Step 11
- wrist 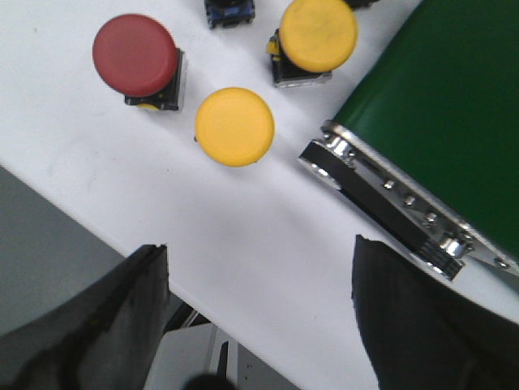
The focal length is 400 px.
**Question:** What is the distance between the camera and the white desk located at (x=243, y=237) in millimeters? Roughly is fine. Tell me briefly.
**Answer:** Roughly 266 mm from the viewpoint.

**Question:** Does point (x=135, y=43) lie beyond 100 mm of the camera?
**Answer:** yes

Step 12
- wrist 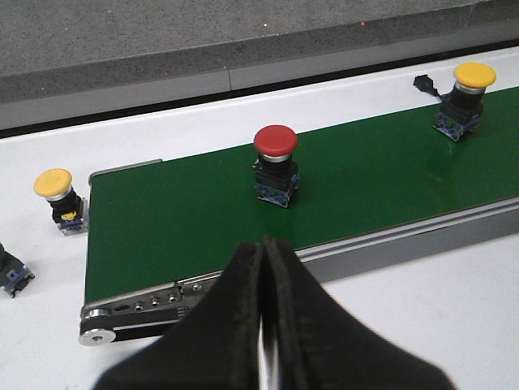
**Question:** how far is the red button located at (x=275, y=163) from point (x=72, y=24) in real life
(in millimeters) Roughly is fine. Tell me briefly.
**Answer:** ~445 mm

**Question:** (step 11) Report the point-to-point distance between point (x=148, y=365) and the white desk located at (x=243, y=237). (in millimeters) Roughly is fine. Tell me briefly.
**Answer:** It comes to 167 mm.

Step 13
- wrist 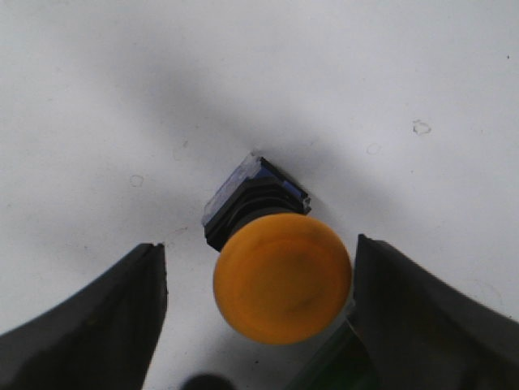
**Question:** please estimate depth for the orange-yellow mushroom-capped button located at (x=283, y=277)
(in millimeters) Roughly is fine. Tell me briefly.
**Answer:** Close to 108 mm.

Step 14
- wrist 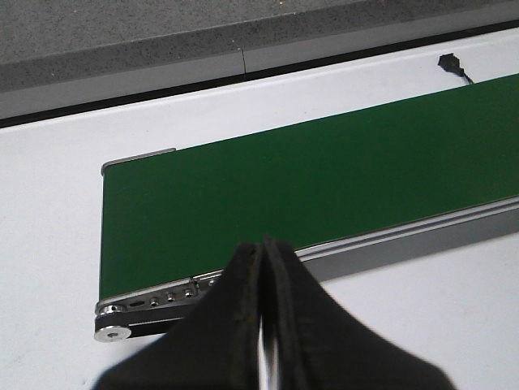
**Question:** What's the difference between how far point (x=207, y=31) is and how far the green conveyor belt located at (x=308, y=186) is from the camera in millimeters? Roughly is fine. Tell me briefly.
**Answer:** Just about 146 mm.

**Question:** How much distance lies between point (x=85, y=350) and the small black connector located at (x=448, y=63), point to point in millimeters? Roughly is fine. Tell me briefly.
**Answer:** Estimated: 574 mm.

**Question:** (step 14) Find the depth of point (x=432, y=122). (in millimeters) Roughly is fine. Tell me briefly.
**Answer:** The camera is 420 mm from point (x=432, y=122).

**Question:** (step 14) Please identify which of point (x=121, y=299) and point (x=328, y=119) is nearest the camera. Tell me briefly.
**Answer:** Point (x=121, y=299) is in front.

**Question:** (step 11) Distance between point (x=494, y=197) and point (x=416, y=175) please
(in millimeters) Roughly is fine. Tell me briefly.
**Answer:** Around 42 mm, point to point.

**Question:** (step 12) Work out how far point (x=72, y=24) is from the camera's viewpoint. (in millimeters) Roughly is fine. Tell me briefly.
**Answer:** The depth is 604 mm.

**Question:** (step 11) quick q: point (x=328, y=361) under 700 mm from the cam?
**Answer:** yes

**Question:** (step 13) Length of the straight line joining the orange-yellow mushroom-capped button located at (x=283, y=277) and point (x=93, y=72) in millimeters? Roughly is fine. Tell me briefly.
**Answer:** Best guess: 110 mm.

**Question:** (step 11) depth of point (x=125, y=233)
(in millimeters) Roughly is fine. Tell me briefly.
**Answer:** 261 mm, roughly.

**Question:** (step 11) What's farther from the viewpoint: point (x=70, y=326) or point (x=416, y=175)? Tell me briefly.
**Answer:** It would be point (x=416, y=175).

